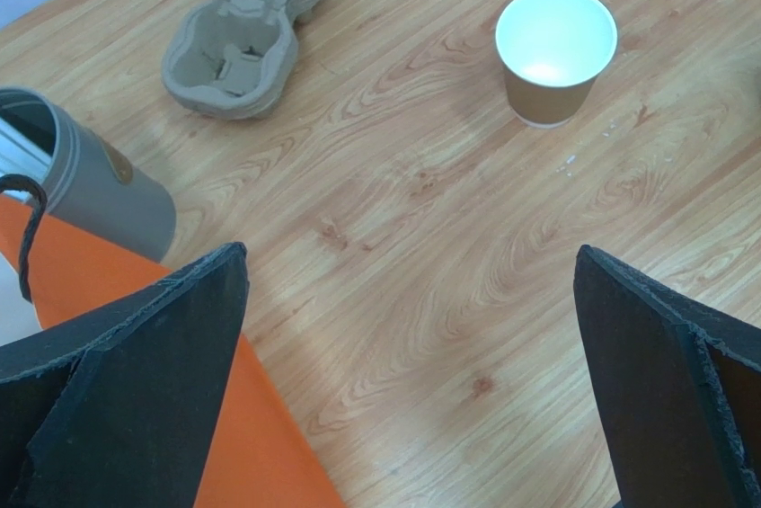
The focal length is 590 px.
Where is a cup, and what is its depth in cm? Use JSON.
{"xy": [553, 25], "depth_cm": 44.8}
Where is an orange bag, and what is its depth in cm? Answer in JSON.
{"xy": [262, 466], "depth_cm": 33.6}
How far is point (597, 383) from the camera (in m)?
0.13
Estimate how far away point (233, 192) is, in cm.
51.7
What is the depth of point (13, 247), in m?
0.23
